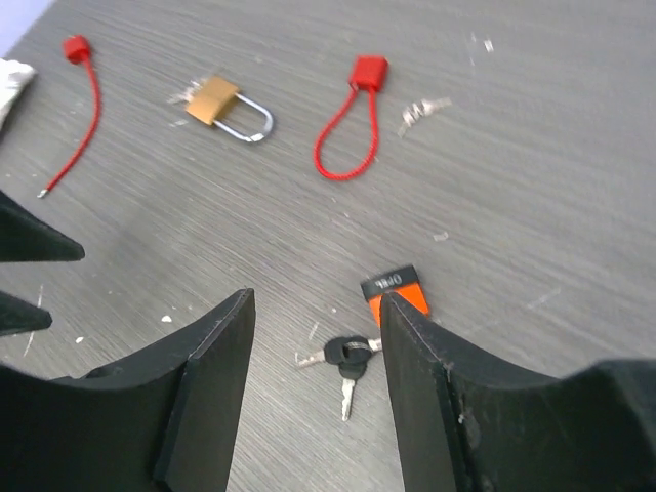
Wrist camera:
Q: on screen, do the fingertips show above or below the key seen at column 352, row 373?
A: above
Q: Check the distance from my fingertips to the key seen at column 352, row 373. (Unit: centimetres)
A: 19.3 centimeters
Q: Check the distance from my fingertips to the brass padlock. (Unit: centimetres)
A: 38.4 centimeters
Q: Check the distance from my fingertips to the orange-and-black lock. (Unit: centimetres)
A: 18.3 centimeters
